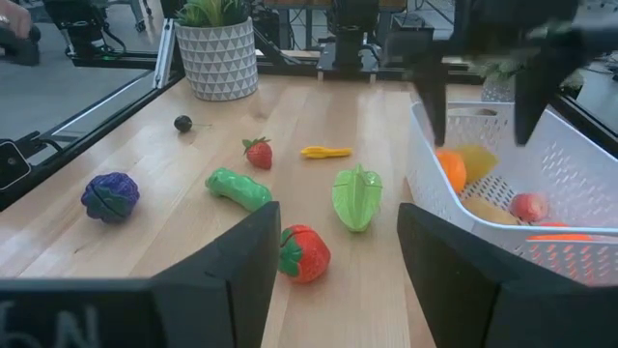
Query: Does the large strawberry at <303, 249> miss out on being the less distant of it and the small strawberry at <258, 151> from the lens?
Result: No
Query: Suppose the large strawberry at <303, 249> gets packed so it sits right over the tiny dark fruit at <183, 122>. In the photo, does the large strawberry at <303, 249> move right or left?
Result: Left
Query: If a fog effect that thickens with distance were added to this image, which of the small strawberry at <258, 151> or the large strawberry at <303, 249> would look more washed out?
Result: The small strawberry
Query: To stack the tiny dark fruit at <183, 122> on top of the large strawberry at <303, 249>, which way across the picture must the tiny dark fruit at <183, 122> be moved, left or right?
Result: Right
